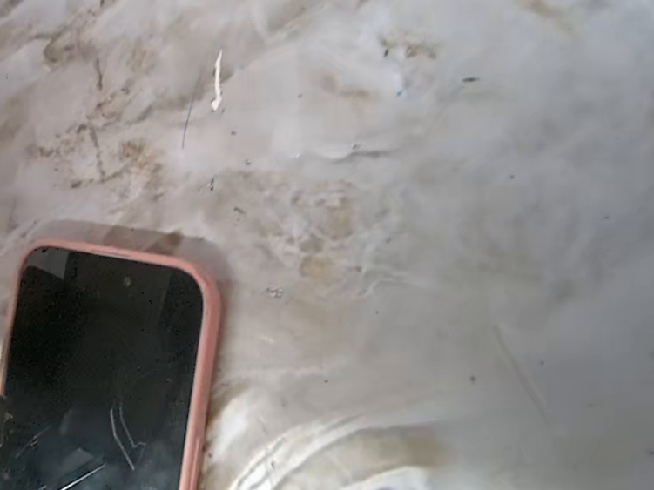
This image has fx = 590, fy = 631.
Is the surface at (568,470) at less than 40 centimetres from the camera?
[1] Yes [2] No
[1] Yes
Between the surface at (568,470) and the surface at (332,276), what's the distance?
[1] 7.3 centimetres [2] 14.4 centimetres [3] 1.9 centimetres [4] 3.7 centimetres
[1] 7.3 centimetres
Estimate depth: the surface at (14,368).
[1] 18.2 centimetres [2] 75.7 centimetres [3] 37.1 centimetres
[1] 18.2 centimetres
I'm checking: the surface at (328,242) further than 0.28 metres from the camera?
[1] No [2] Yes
[1] No
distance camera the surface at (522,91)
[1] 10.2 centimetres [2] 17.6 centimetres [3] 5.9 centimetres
[2] 17.6 centimetres
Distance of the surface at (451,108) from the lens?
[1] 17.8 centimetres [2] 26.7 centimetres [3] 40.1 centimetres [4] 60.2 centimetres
[1] 17.8 centimetres
